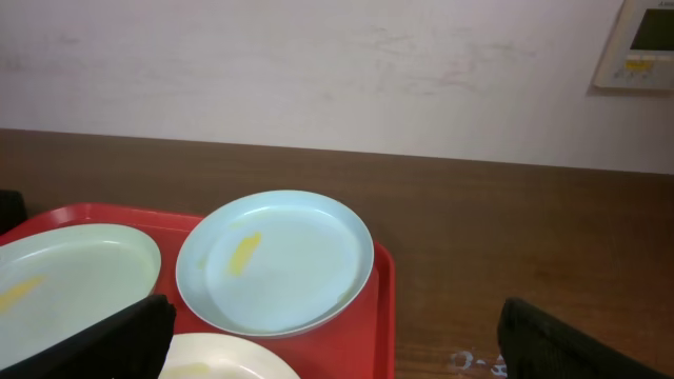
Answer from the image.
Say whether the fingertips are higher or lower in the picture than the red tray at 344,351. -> Higher.
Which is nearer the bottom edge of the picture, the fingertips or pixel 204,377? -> Pixel 204,377.
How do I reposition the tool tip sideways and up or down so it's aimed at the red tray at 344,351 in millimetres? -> Right 8 millimetres and down 161 millimetres.
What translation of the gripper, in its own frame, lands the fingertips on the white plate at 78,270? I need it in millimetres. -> Left 259 millimetres, down 145 millimetres and forward 202 millimetres.
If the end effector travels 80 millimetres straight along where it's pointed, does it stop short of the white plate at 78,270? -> Yes.
